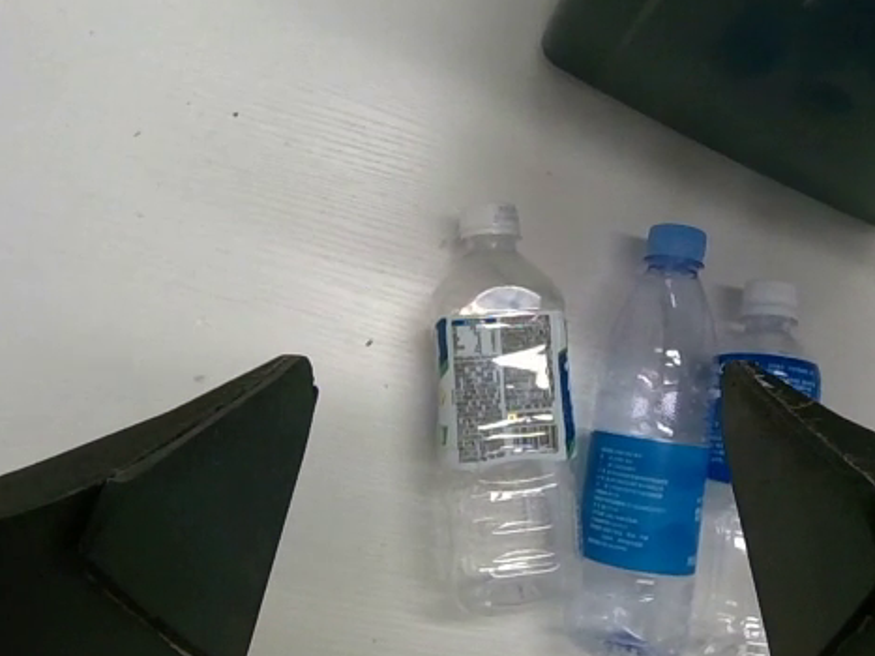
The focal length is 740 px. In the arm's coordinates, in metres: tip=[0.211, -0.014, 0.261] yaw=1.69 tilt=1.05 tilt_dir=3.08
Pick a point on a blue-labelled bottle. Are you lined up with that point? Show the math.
Blue-labelled bottle: pixel (729, 636)
Going straight down, the gripper lands at: (394, 388)
Error right in the picture ≈ 0.174 m
Error up in the picture ≈ -0.131 m
Picture right, in the arm's axes = (cos(yaw), sin(yaw)) = (cos(1.69), sin(1.69)) = (-0.119, 0.993)
Picture up, in the arm's axes = (-sin(yaw), cos(yaw)) = (-0.993, -0.119)
Move = error right * picture right + error up * picture up = 0.174 * (-0.119, 0.993) + (-0.131) * (-0.993, -0.119) = (0.109, 0.188) m
Target = tip + move = (0.211, -0.014) + (0.109, 0.188) = (0.320, 0.174) m
Distance to move = sqrt(0.109^2 + 0.188^2) = 0.217 m
Lined up (within 0.02 m)? 0.217 >= 0.02, so no
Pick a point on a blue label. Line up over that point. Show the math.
Blue label: pixel (641, 499)
Going straight down, the gripper lands at: (394, 388)
Error right in the picture ≈ 0.114 m
Error up in the picture ≈ -0.054 m
Picture right, in the arm's axes = (cos(yaw), sin(yaw)) = (cos(1.69), sin(1.69)) = (-0.119, 0.993)
Picture up, in the arm's axes = (-sin(yaw), cos(yaw)) = (-0.993, -0.119)
Move = error right * picture right + error up * picture up = 0.114 * (-0.119, 0.993) + (-0.054) * (-0.993, -0.119) = (0.040, 0.120) m
Target = tip + move = (0.211, -0.014) + (0.040, 0.120) = (0.251, 0.106) m
Distance to move = sqrt(0.040^2 + 0.120^2) = 0.126 m
Lined up before moving (within 0.02 m)? 0.126 >= 0.02, so no
